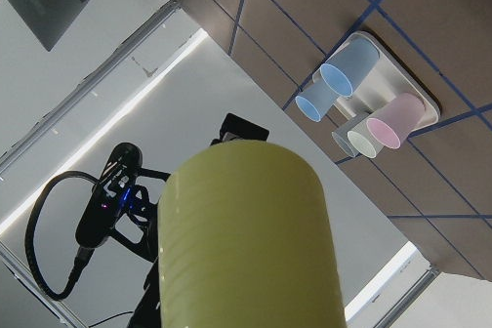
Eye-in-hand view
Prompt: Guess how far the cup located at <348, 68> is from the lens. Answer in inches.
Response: The depth is 30.8 in.

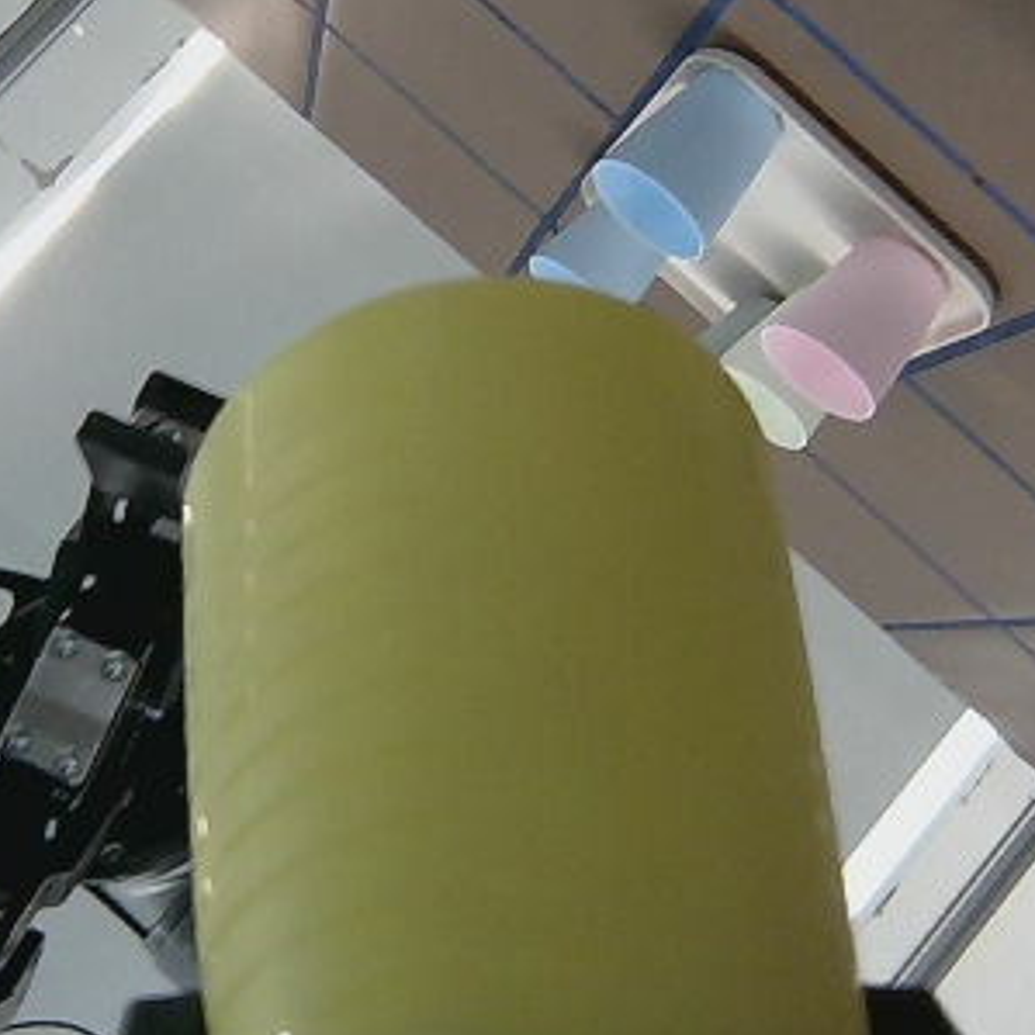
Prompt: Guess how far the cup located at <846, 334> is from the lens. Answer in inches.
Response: The depth is 34.1 in.

